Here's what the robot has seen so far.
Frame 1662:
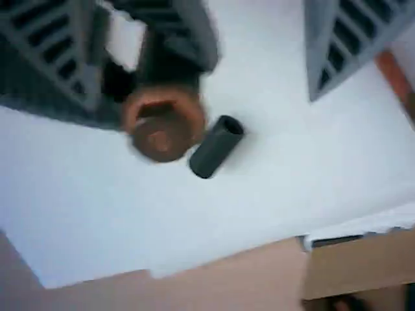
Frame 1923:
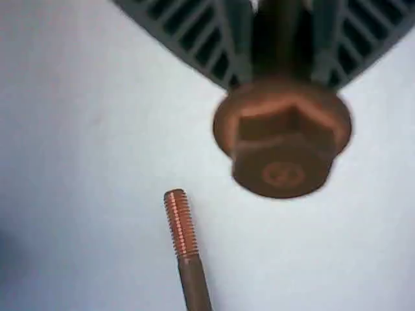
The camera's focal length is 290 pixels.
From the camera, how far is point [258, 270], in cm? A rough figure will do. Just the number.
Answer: 29
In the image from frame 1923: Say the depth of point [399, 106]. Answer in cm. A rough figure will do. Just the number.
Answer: 26
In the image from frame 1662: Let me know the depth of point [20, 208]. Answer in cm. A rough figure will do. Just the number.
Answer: 26
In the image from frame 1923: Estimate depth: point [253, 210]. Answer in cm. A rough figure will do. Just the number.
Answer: 27
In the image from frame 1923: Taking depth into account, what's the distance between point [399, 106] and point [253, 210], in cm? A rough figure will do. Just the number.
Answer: 16
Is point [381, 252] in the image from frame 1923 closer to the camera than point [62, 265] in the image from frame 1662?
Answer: Nope.
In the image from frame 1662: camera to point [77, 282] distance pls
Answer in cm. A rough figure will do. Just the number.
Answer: 25
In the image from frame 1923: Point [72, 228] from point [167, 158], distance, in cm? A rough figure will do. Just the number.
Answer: 11
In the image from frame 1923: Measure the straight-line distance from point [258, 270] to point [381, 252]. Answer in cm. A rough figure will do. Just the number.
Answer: 12
